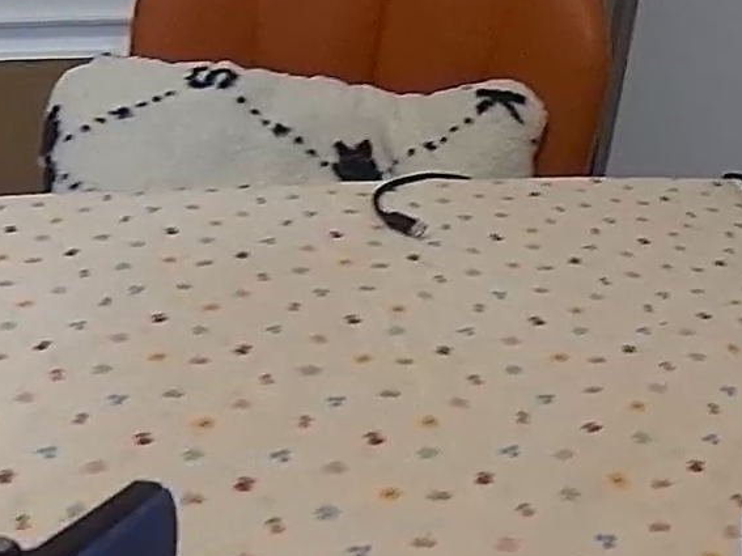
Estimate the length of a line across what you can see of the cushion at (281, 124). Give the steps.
Actual span ≈ 47.5 cm
Edge pixels: (45, 124), (545, 124)
Apparent span = 545 − 45 = 500 px
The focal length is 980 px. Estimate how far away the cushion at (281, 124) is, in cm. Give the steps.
Depth = focal length × actual span / apparent span = 980 × 47.5 / 500 = 93.1 cm
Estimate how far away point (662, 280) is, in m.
0.52
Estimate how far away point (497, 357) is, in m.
0.44
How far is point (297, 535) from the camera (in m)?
0.32
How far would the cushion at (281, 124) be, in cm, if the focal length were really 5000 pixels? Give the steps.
Depth = focal length × actual span / apparent span = 5000 × 47.5 / 500 = 475.0 cm
